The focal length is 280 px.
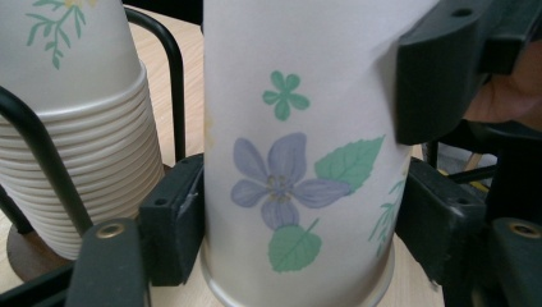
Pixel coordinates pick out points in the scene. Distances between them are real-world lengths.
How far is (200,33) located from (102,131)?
1.480ft

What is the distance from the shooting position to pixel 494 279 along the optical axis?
0.181 feet

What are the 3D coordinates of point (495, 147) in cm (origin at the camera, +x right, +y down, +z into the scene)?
(25.8, -0.7, 31.7)

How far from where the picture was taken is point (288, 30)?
46 mm

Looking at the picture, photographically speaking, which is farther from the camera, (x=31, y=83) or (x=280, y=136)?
(x=31, y=83)

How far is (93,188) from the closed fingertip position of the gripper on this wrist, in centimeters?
8.9

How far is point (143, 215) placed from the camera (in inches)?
2.45

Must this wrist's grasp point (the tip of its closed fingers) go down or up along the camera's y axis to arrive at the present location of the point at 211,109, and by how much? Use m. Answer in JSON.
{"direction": "up", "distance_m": 0.017}

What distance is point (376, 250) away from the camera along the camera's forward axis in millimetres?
67

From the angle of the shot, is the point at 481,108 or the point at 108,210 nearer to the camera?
the point at 108,210

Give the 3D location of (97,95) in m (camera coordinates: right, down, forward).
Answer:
(-0.066, -0.022, 0.104)

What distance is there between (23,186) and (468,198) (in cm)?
15.9

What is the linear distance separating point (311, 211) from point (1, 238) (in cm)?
21.1

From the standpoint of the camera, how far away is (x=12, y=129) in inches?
3.79

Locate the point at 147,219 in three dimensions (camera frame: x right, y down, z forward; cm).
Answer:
(-2.8, 1.5, 6.2)

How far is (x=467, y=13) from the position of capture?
49mm

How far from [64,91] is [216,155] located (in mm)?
72

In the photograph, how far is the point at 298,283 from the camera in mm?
64

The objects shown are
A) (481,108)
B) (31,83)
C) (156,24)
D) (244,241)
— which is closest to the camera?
(244,241)

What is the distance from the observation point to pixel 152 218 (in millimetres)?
62

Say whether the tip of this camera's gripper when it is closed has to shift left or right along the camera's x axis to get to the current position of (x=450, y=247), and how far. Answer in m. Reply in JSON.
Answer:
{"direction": "right", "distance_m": 0.030}

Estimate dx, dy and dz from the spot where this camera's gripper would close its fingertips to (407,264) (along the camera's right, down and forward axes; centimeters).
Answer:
(9.2, 7.5, 9.3)

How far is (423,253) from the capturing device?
0.230 feet

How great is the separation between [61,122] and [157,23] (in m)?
0.064

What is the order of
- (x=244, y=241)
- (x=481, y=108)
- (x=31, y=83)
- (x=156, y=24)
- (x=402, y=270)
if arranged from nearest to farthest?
(x=244, y=241) → (x=31, y=83) → (x=156, y=24) → (x=481, y=108) → (x=402, y=270)

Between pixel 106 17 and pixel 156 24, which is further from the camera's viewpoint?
pixel 156 24
